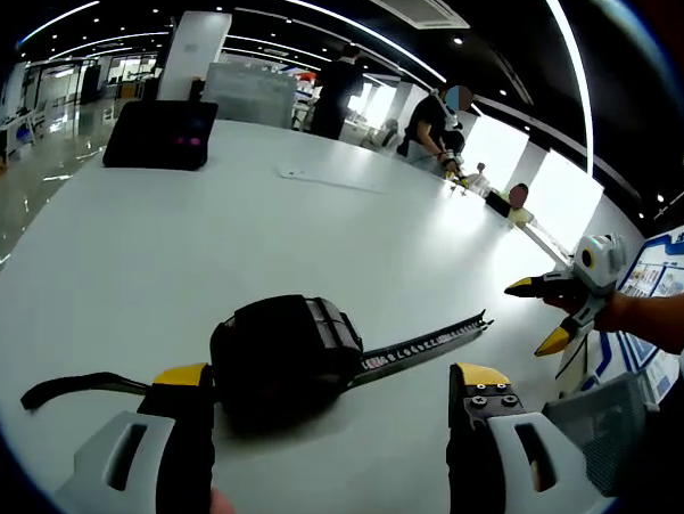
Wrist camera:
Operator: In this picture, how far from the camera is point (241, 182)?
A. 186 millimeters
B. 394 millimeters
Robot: B
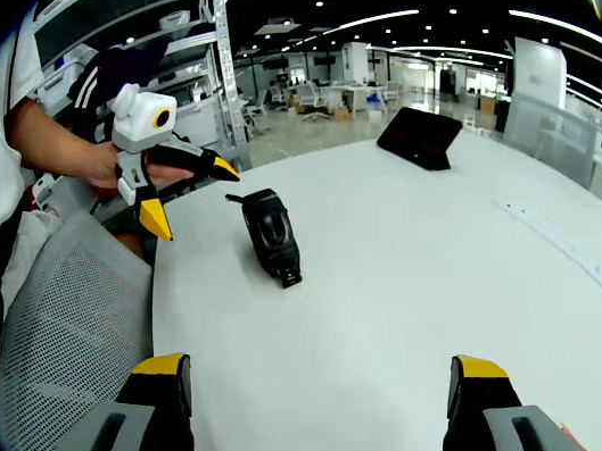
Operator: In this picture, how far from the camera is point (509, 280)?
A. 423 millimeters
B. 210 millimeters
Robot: B
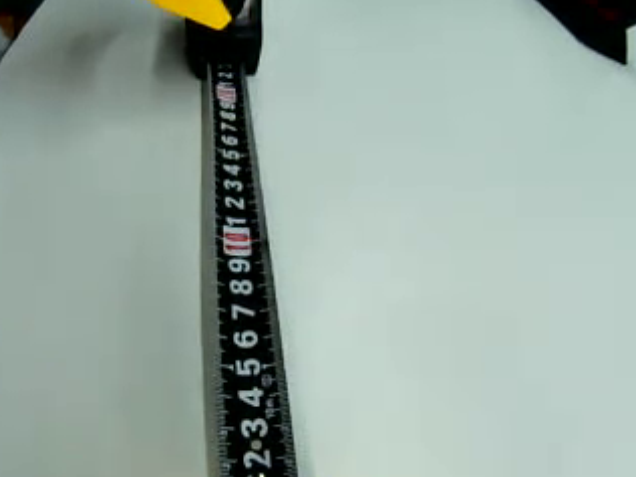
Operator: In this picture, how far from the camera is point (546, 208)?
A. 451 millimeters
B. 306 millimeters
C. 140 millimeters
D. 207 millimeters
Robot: D
